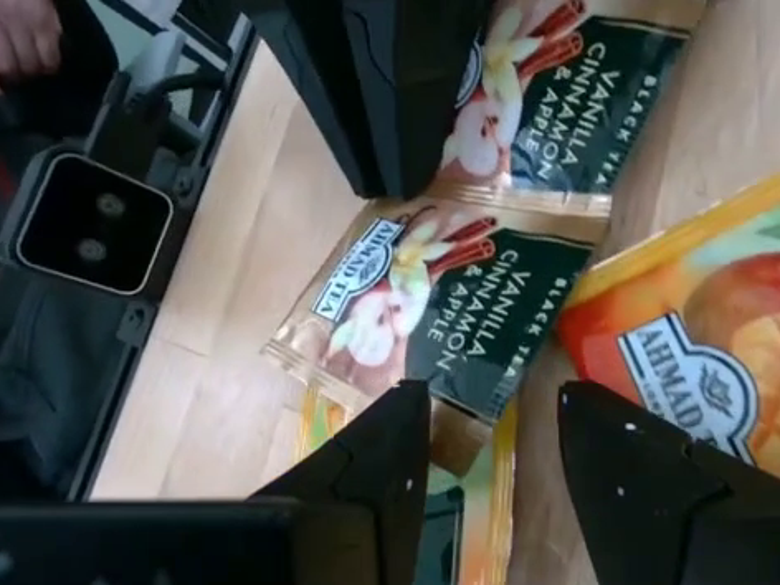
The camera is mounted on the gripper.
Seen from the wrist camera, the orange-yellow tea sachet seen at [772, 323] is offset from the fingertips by 47mm right.
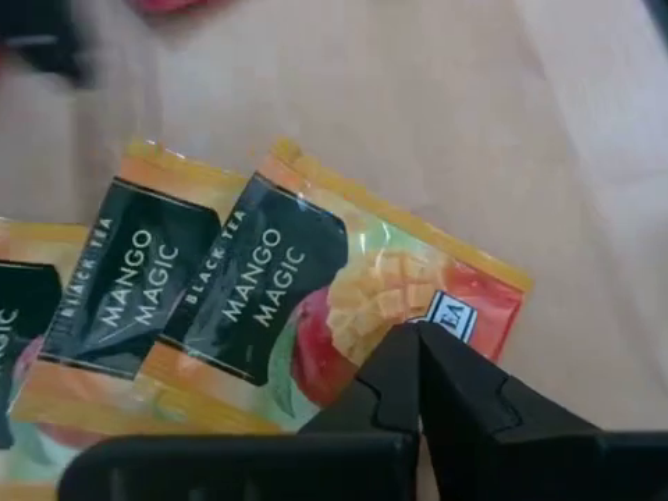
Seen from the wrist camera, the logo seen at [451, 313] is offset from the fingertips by 11mm right.
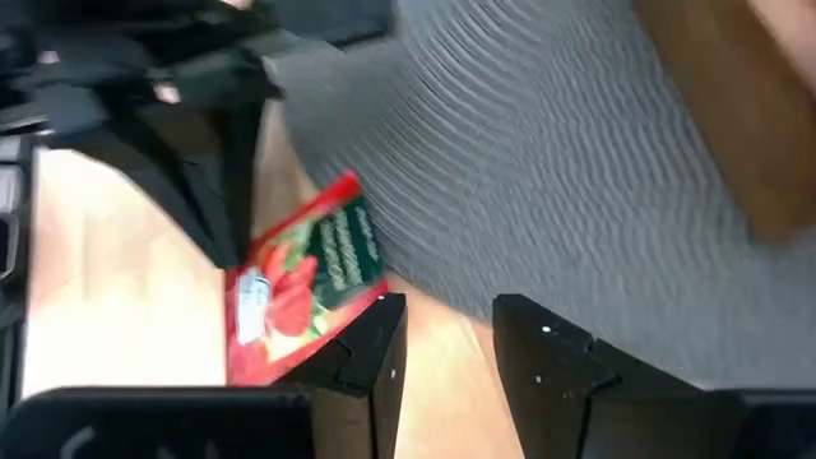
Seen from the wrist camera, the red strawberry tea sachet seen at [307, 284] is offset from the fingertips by 53mm left.
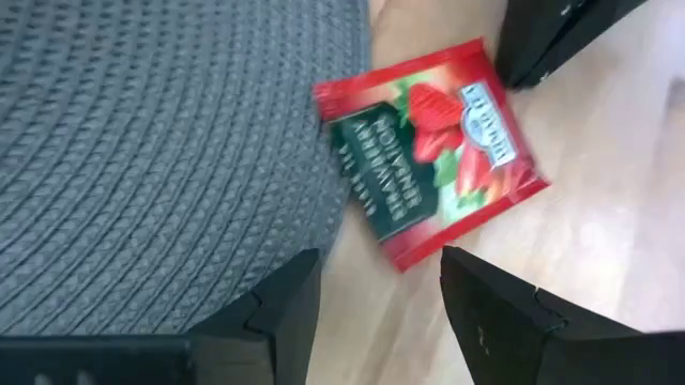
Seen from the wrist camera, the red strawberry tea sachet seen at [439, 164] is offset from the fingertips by 22mm right.
